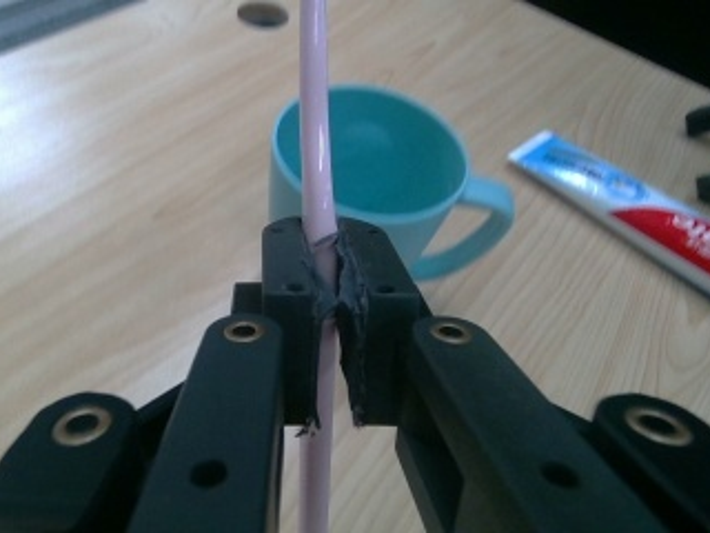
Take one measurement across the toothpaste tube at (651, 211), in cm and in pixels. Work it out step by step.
True size ≈ 3.9 cm
Endpoints: (632, 241), (664, 193)
Apparent size = √((664 - 632)² + (241 - 193)²) = 58 px
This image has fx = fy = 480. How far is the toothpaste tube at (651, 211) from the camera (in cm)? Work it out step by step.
Distance from the camera = focal length × true size / apparent size = 480 × 3.9 / 58 = 32.3 cm
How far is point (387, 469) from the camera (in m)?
0.232
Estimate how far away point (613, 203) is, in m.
0.322
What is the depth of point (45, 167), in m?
0.312
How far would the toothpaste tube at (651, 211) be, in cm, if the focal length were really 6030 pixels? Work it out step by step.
Distance from the camera = focal length × true size / apparent size = 6030 × 3.9 / 58 = 405.5 cm
